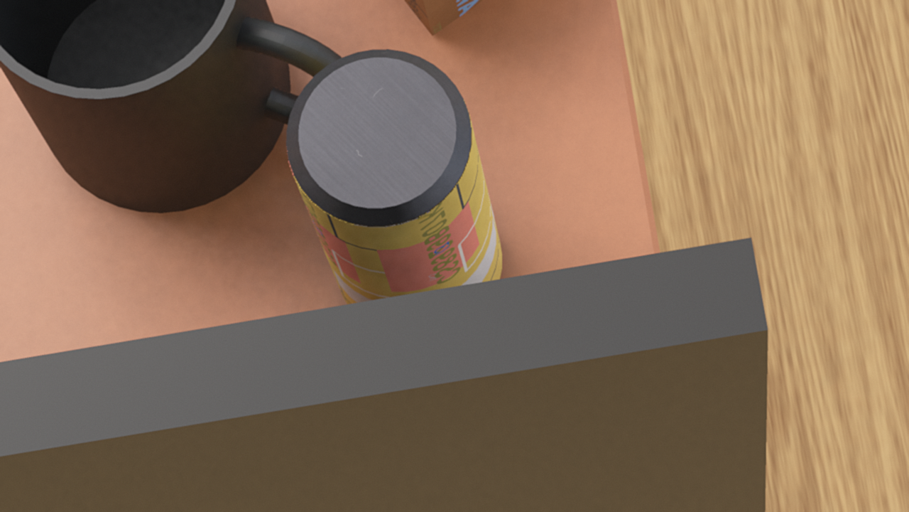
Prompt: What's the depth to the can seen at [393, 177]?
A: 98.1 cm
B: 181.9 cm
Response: A

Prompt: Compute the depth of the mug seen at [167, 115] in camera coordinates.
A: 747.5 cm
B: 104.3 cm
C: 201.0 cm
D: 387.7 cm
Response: B

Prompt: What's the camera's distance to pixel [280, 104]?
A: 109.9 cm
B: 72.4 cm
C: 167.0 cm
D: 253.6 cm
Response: A

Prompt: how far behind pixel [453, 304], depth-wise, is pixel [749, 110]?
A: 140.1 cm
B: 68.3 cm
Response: A

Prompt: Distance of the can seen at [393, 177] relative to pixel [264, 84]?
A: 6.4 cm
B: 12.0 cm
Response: B

